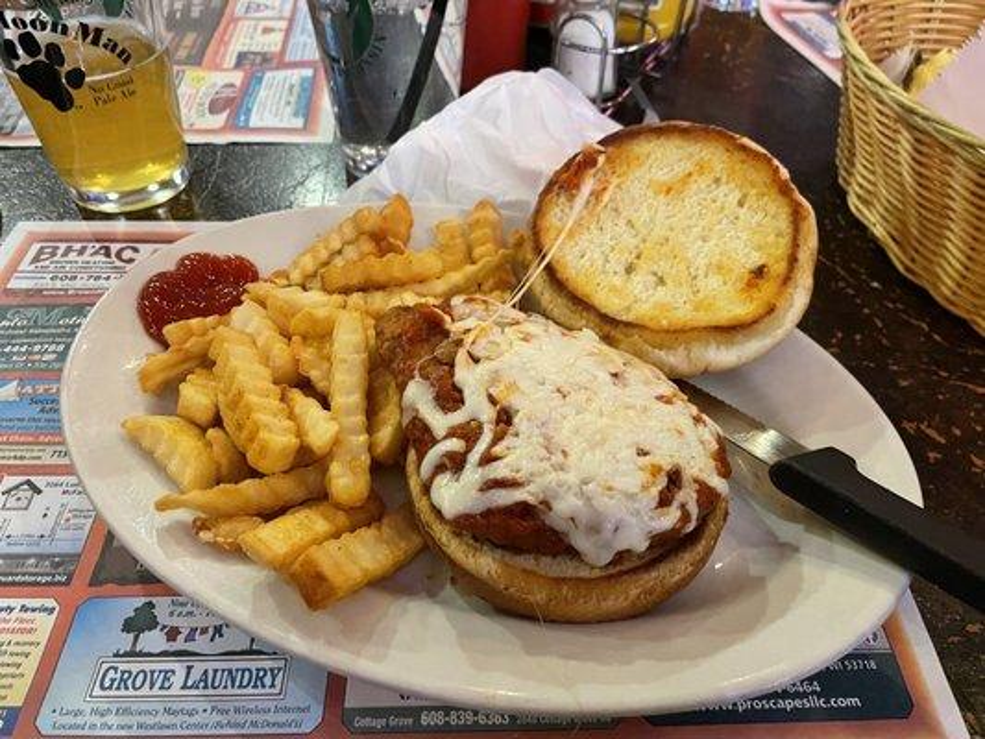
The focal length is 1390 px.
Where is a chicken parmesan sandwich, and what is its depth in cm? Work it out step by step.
Location: (551, 460)
Edge pixels: (381, 320), (688, 579)
Apparent size = √((688 - 381)² + (579 - 320)²) = 402 px
Actual size ≈ 13.4 cm
Depth = focal length · actual size / apparent size = 1390 · 13.4 / 402 = 46.3 cm
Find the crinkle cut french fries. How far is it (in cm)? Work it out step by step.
Location: (309, 399)
Edge pixels: (224, 547), (409, 204)
Apparent size = √((409 - 224)² + (547 - 204)²) = 390 px
Actual size ≈ 14.1 cm
Depth = focal length · actual size / apparent size = 1390 · 14.1 / 390 = 50.3 cm
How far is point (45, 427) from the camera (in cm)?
57.3
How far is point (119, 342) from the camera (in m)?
0.550
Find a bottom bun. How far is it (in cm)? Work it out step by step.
Location: (562, 592)
Edge pixels: (429, 544), (688, 581)
Apparent size = √((688 - 429)² + (581 - 544)²) = 262 px
Actual size ≈ 8.7 cm
Depth = focal length · actual size / apparent size = 1390 · 8.7 / 262 = 46.2 cm
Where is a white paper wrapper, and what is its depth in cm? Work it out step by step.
Location: (490, 143)
Edge pixels: (342, 198), (590, 106)
Apparent size = √((590 - 342)² + (198 - 106)²) = 265 px
Actual size ≈ 12.9 cm
Depth = focal length · actual size / apparent size = 1390 · 12.9 / 265 = 67.7 cm
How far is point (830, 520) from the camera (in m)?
0.476
